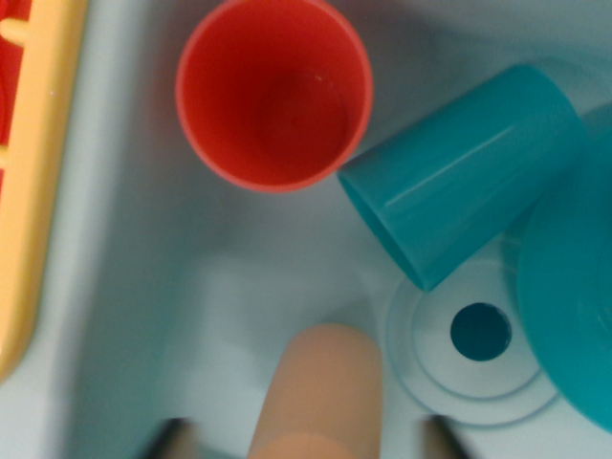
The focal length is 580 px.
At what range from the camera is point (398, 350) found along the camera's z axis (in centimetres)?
18.3

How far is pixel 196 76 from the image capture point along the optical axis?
127mm

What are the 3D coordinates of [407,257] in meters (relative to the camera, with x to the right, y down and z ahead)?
(0.025, 0.006, 0.148)

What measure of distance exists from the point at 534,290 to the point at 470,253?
1.21 inches

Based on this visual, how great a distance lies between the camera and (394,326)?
0.182m

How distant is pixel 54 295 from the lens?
12.2 centimetres

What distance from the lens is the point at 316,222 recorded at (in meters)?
0.180

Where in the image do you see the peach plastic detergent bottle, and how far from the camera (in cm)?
[319, 392], 13.8 cm

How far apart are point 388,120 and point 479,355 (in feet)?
0.256

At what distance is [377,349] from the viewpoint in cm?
17.8

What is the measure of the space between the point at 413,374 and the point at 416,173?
6.9 cm

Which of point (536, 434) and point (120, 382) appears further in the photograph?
point (536, 434)

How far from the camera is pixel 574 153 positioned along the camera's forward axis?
0.153 m

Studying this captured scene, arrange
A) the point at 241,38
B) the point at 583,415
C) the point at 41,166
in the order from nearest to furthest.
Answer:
1. the point at 41,166
2. the point at 241,38
3. the point at 583,415

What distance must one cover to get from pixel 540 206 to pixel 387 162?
0.157 feet

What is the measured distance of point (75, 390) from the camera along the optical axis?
0.129 m

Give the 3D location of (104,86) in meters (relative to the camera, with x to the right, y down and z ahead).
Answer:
(-0.041, -0.030, 0.117)

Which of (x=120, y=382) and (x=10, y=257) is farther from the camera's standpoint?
(x=120, y=382)
